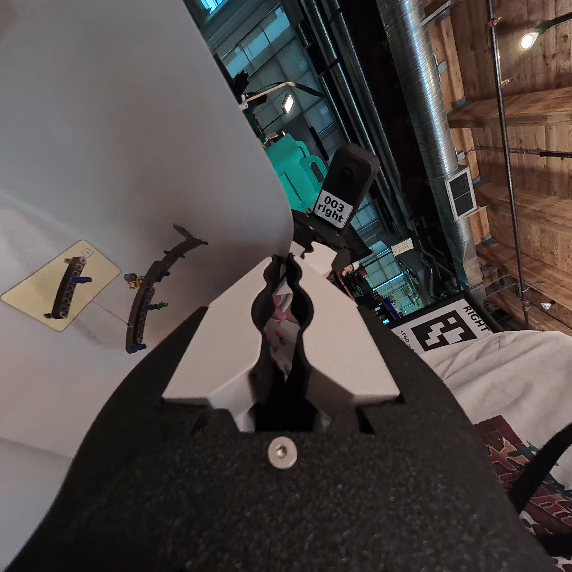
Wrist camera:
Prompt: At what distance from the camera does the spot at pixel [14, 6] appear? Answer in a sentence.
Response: The spot at pixel [14, 6] lies at roughly 8.5 centimetres from the camera.

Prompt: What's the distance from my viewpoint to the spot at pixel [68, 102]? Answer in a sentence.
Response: The distance from the camera to the spot at pixel [68, 102] comes out to 11.4 centimetres.

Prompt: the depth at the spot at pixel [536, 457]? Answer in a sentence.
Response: The range from the camera to the spot at pixel [536, 457] is 30.6 centimetres.

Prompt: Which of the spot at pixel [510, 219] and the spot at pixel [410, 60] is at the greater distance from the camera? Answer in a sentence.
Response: For the spot at pixel [510, 219] versus the spot at pixel [410, 60], the deeper object is the spot at pixel [510, 219].

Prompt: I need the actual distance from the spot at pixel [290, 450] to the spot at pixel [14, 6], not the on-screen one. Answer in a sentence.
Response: The real-world distance between the spot at pixel [290, 450] and the spot at pixel [14, 6] is approximately 16.9 centimetres.

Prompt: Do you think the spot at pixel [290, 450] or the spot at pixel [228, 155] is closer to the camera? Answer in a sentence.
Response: In this photo, of the spot at pixel [290, 450] and the spot at pixel [228, 155], the one closer to the camera is the spot at pixel [290, 450].

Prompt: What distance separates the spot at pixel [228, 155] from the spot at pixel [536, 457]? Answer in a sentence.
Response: The distance from the spot at pixel [228, 155] to the spot at pixel [536, 457] is 48.4 centimetres.

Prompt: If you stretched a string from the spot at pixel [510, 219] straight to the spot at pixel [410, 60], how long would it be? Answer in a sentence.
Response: distance from the spot at pixel [510, 219] to the spot at pixel [410, 60] is roughly 285.5 centimetres

